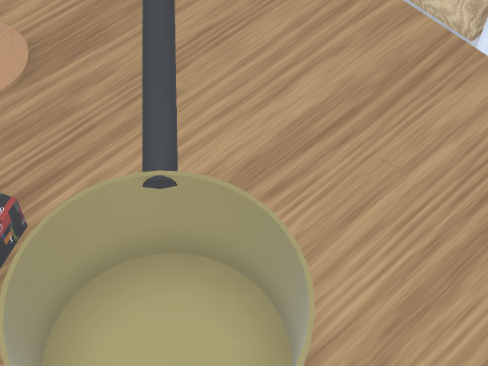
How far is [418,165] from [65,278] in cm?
27.4

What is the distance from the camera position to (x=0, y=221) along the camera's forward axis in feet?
1.685

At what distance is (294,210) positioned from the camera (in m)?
0.567

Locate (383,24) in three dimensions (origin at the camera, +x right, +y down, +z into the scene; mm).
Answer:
(122, -138, 678)

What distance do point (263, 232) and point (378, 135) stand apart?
0.585 ft

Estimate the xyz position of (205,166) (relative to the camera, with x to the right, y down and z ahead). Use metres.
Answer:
(-0.029, -0.012, 0.588)

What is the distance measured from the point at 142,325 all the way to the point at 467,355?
212 millimetres

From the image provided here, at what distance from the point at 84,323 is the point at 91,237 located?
2.38 inches

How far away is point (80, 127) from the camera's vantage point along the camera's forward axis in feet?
1.988

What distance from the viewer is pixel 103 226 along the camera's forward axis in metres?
0.492

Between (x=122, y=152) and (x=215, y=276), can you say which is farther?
(x=122, y=152)

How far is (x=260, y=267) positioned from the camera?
0.506 metres

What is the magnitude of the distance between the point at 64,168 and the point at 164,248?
109 millimetres

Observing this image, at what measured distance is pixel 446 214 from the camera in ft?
1.864

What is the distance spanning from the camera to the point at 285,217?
0.564 m

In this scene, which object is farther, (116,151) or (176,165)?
(116,151)

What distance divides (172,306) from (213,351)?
42 mm

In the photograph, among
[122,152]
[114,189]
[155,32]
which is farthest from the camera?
[122,152]

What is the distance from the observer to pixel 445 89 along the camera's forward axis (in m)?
0.637

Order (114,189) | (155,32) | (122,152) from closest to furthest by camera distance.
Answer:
1. (114,189)
2. (155,32)
3. (122,152)

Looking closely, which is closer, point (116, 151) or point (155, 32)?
point (155, 32)

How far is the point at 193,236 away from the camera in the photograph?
0.521 meters

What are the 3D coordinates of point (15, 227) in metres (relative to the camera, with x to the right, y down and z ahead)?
(-0.157, 0.031, 0.537)
